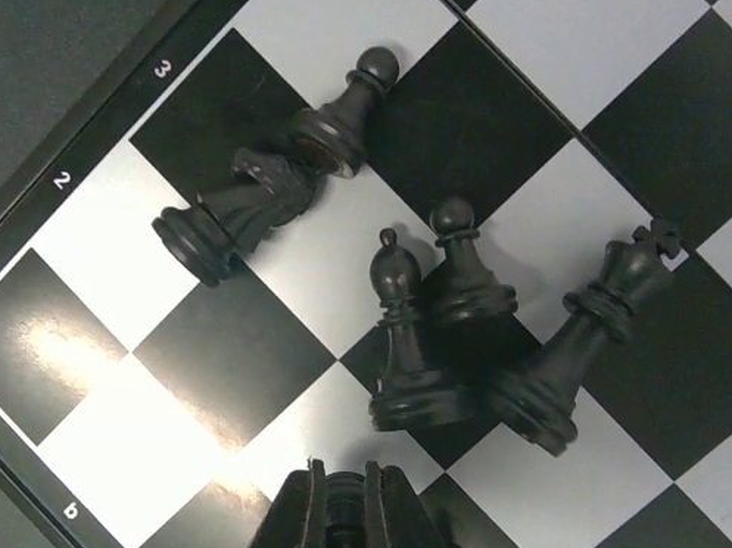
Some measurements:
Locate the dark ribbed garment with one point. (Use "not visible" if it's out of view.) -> not visible
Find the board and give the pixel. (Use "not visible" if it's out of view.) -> 25,341
